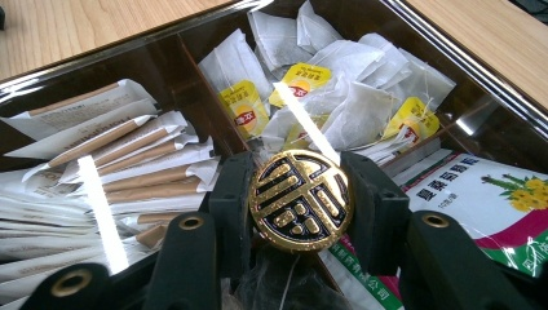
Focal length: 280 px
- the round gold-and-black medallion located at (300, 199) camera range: 8.9 centimetres
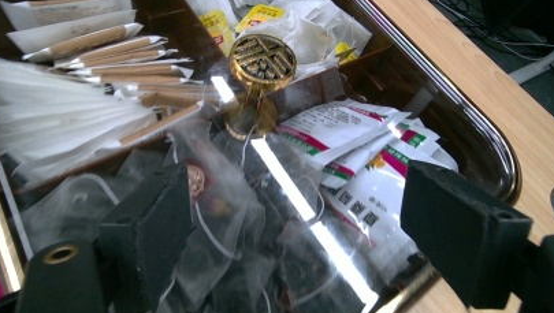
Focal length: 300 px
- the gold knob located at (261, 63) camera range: 14.0 centimetres
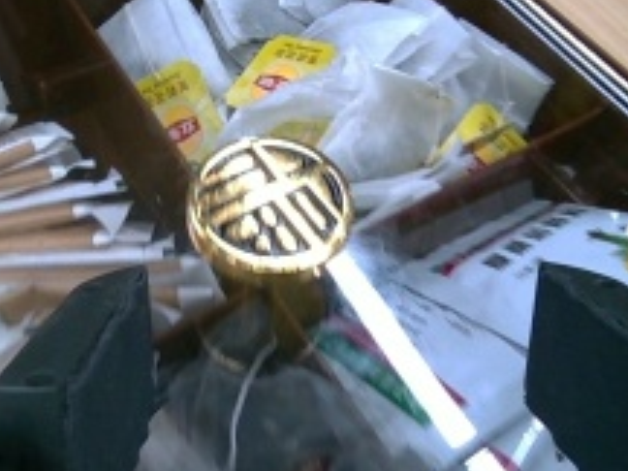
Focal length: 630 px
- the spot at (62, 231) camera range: 16.8 centimetres
